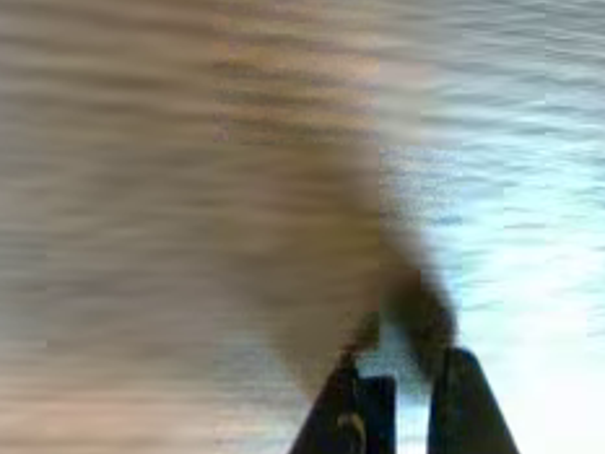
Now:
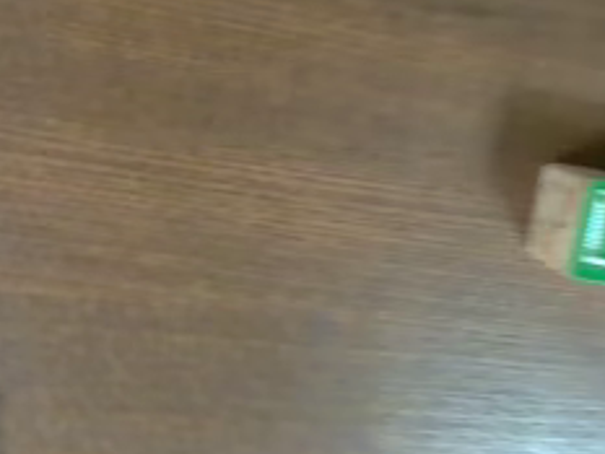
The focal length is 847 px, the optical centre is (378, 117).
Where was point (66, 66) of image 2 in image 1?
out of view
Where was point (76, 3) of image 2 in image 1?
out of view
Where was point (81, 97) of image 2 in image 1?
out of view
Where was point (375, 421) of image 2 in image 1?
out of view
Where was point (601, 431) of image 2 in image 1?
out of view
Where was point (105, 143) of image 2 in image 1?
out of view
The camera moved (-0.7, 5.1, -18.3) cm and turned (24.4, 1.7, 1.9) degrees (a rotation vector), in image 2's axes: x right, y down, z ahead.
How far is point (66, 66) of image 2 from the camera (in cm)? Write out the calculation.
In image 1: out of view, so can't triangulate
Depth ~ 23.8 cm
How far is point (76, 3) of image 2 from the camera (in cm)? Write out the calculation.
In image 1: out of view, so can't triangulate
Depth ~ 23.7 cm
